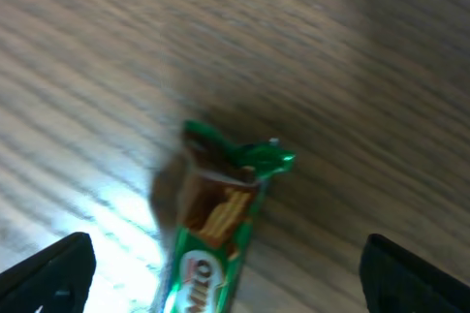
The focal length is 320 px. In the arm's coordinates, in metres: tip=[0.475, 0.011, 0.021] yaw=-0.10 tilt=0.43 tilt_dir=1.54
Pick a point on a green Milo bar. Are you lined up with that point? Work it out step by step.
Green Milo bar: pixel (232, 171)
Where the gripper would land: (221, 242)
Gap right in the image ≈ 0.003 m
Gap up in the image ≈ 0.023 m
Image right, in the arm's axes = (cos(yaw), sin(yaw)) = (cos(-0.10), sin(-0.10)) = (0.995, -0.100)
Image up, in the arm's axes = (-sin(yaw), cos(yaw)) = (0.100, 0.995)
Move = gap right × image right + gap up × image up = 0.003 × (0.995, -0.100) + 0.023 × (0.100, 0.995) = (0.005, 0.023) m
New position = tip + move = (0.475, 0.011) + (0.005, 0.023) = (0.480, 0.034) m
Distance to move = √(0.005² + 0.023²) = 0.024 m
Lined up (within 0.02 m)? 0.024 ≥ 0.02, so no
